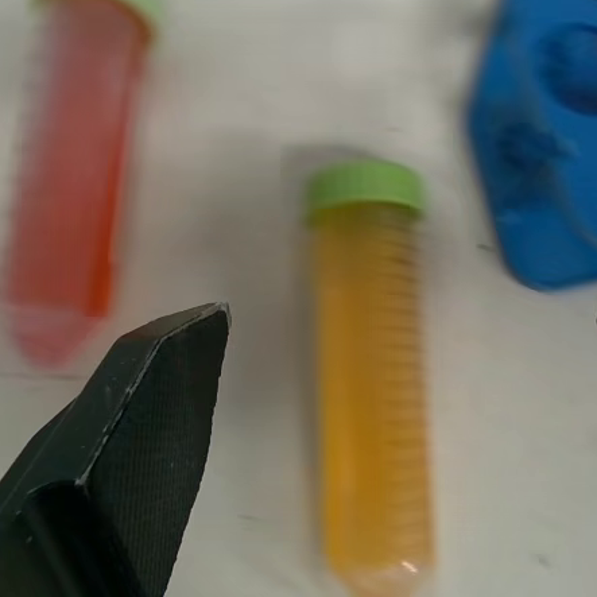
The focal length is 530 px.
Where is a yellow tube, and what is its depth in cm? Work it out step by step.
Position in the image: (364, 202)
Edges: (320, 381), (422, 378)
Apparent span = √((422 - 320)² + (381 - 378)²) = 102 px
True span ≈ 2.8 cm
Distance from the camera = focal length · true span / apparent span = 530 · 2.8 / 102 = 14.5 cm
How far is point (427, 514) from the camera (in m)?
0.139
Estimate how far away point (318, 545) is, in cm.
14.2
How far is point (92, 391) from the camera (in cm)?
6.5
